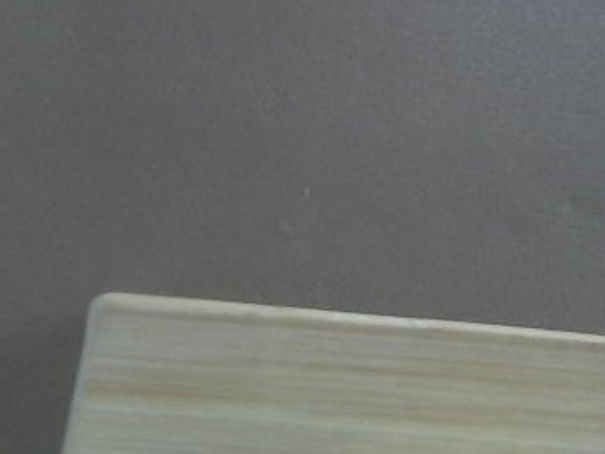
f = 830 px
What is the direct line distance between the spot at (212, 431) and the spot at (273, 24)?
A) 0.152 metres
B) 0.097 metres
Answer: B) 0.097 metres
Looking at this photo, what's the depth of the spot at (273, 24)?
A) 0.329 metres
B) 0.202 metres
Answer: B) 0.202 metres
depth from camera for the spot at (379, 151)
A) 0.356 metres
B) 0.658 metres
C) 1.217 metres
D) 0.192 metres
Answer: D) 0.192 metres
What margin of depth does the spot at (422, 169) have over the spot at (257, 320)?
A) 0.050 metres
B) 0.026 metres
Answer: B) 0.026 metres
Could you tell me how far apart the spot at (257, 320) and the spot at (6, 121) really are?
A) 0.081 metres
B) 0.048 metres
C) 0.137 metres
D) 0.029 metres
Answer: A) 0.081 metres
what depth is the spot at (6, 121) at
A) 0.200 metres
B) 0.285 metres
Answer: A) 0.200 metres
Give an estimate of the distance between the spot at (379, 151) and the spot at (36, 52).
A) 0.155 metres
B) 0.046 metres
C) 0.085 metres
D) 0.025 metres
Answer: C) 0.085 metres
